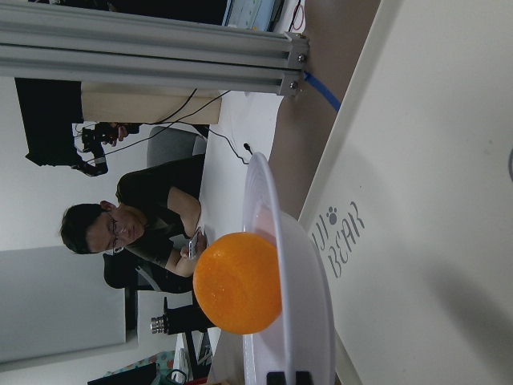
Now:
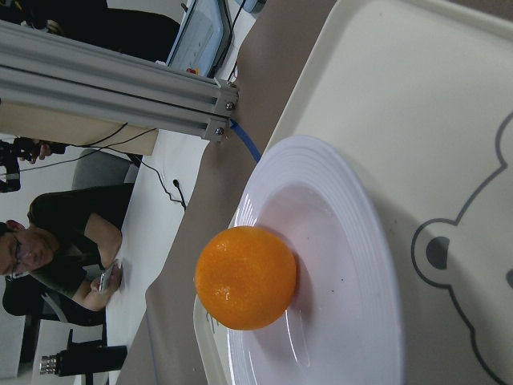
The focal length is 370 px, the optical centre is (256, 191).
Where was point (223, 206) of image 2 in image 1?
[304, 157]
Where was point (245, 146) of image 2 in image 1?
[322, 96]
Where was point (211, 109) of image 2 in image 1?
[283, 64]
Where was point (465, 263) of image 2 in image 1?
out of view
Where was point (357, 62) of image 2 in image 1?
out of view
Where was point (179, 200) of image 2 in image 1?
[253, 162]
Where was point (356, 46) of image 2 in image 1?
out of view
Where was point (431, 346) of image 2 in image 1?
out of view
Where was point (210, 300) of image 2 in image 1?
moved
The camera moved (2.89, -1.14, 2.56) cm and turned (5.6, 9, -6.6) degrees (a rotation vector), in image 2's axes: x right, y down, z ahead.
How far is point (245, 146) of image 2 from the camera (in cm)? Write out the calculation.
Same point in image 1: (322, 96)
Lens distortion: small
Without the rotation = (322, 96) rotated by (-5.6, -9, 6.6) degrees = (271, 140)
Disparity in x = 271 - 245 = 26 px
Pixels from centre = 271 - 256 = 15 px
Depth = (focal length · move right - pixels from centre · move ahead) / disparity = (370 · 2.89 - 15 · 2.56) / 26 = (1069.3 - 38.4) / 26 = 1030.9 / 26 = 39.7 cm
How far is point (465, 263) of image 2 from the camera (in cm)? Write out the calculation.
Same point in image 1: out of view, so can't triangulate
Estimated depth ≈ 17.9 cm
